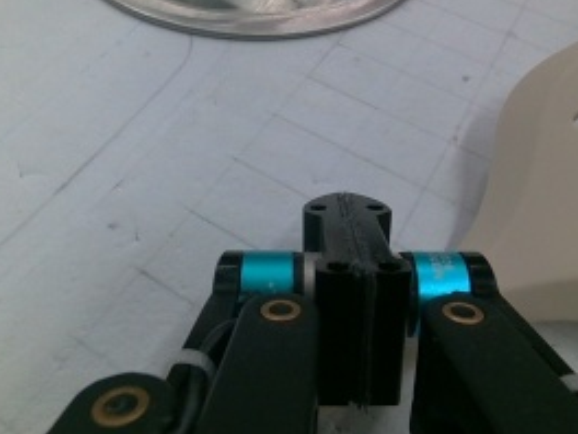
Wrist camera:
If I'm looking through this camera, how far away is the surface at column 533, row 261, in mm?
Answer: Around 103 millimeters.
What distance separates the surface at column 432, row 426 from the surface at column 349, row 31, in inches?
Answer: Around 5.3 inches, point to point.
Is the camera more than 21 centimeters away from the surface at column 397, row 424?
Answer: No.
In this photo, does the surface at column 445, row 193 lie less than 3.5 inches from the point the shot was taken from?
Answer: No.
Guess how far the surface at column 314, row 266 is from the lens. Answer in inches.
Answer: 2.9 inches or so.
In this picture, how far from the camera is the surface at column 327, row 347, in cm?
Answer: 7.4 centimeters, roughly.
